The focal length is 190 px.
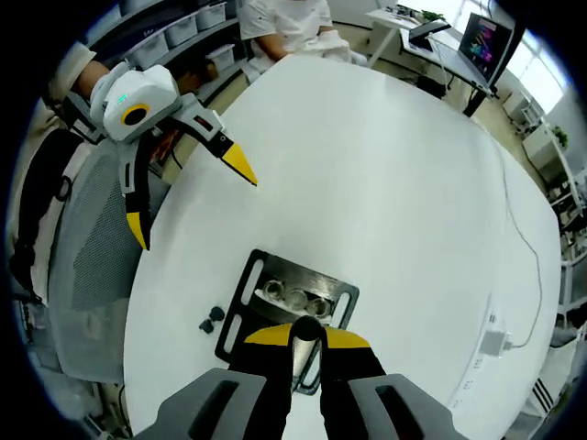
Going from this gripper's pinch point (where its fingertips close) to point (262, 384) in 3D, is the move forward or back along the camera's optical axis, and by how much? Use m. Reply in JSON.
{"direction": "back", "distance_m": 0.078}

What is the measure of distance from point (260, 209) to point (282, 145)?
4.28 inches

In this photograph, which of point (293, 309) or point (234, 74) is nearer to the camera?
point (293, 309)

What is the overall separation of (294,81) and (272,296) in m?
0.414

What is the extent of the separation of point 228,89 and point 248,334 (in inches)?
75.37

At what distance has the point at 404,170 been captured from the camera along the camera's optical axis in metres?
0.262

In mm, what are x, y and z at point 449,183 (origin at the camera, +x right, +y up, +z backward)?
(250, 85, -257)

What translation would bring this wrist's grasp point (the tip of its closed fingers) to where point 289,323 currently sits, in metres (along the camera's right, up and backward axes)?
(-0.018, -0.023, -0.044)

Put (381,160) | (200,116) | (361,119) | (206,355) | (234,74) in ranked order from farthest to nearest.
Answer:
(234,74)
(361,119)
(381,160)
(206,355)
(200,116)

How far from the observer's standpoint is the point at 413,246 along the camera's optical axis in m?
0.232

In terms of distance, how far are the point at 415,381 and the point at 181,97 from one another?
45.4cm

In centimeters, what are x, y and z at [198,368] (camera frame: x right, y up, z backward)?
(-14.5, -18.8, -19.0)

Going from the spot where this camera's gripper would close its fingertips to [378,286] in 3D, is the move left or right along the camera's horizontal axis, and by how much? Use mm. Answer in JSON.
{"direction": "right", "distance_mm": 87}

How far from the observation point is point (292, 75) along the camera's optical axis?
33.0cm

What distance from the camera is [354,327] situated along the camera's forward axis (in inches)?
8.18

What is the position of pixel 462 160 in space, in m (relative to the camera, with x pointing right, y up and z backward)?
(0.317, 0.144, -0.272)

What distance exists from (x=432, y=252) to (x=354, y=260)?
119 millimetres

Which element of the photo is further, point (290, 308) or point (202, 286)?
point (202, 286)

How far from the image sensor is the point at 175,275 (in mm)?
224

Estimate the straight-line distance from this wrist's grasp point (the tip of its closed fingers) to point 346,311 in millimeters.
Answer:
99

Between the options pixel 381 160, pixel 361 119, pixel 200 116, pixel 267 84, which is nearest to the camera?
pixel 200 116

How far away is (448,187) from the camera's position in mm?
255

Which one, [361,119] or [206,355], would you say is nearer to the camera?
[206,355]

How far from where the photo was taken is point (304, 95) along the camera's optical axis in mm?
307

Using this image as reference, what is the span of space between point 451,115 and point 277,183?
1.513 ft

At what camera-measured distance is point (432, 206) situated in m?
0.246

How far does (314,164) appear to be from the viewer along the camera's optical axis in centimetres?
26.3
